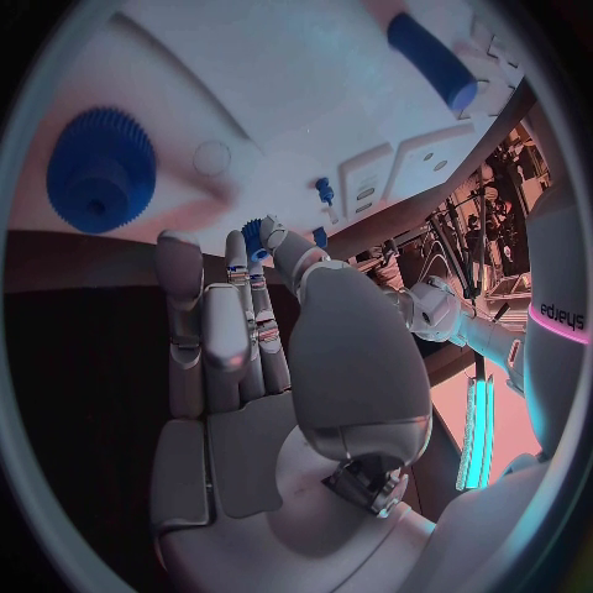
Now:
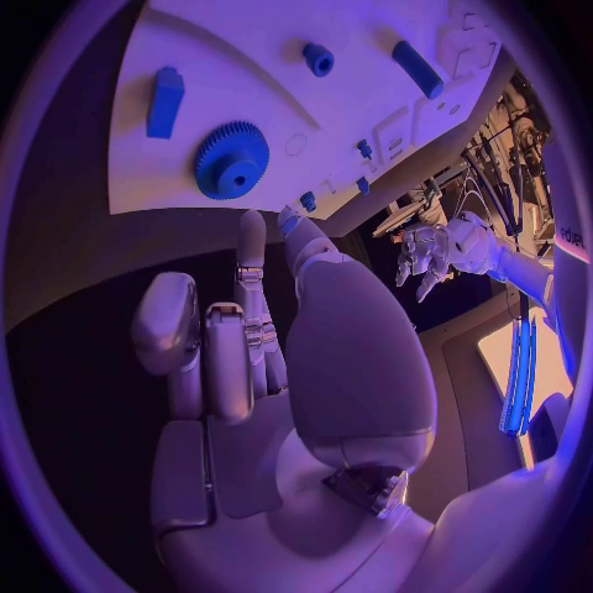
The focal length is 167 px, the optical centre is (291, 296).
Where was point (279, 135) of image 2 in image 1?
[184, 140]
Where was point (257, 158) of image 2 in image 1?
[130, 176]
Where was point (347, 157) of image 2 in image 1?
[299, 197]
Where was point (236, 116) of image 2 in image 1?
[107, 101]
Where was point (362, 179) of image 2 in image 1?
[320, 230]
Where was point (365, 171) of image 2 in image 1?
[323, 220]
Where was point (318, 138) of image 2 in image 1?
[252, 159]
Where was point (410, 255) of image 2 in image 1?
hidden
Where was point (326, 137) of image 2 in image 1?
[267, 160]
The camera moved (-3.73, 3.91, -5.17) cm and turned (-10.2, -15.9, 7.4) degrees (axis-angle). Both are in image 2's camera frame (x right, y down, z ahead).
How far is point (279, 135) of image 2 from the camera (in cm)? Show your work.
Same point in image 1: (184, 140)
Lens distortion: too large to triangulate
Depth by eye ≈ 11.5 cm
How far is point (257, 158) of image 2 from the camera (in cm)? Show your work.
Same point in image 1: (130, 176)
Lens distortion: too large to triangulate
Depth by eye ≈ 10.6 cm
